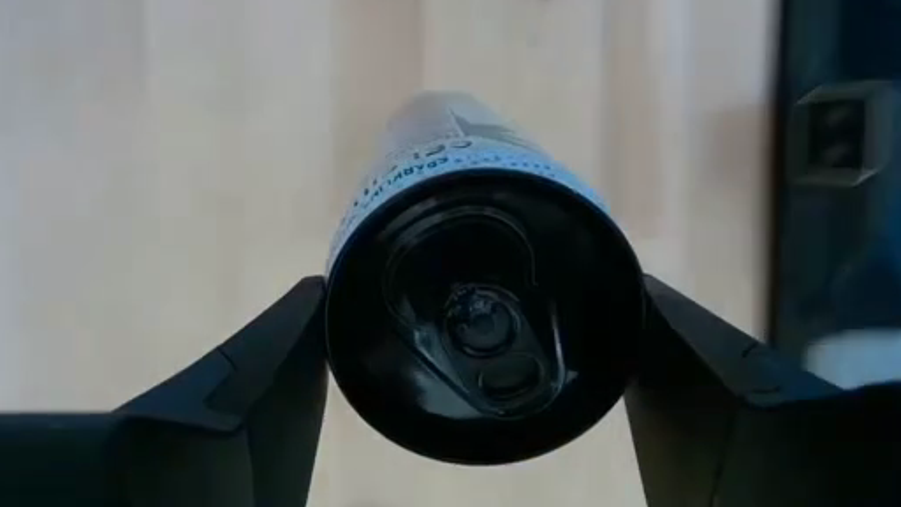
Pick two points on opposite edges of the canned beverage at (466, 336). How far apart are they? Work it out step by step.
Real size ≈ 5.0 cm
Opposite edges: (411, 450), (553, 161)
Apparent size = √((553 − 411)² + (450 − 161)²) = 322 px
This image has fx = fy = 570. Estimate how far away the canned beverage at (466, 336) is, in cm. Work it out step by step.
Distance from the camera = focal length × real size ÷ apparent size = 570 × 5.0 ÷ 322 = 8.9 cm
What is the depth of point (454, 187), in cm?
8.3
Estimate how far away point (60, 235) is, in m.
0.290
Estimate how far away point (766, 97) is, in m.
0.308
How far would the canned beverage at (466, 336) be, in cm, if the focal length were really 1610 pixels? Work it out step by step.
Distance from the camera = focal length × real size ÷ apparent size = 1610 × 5.0 ÷ 322 = 25.0 cm
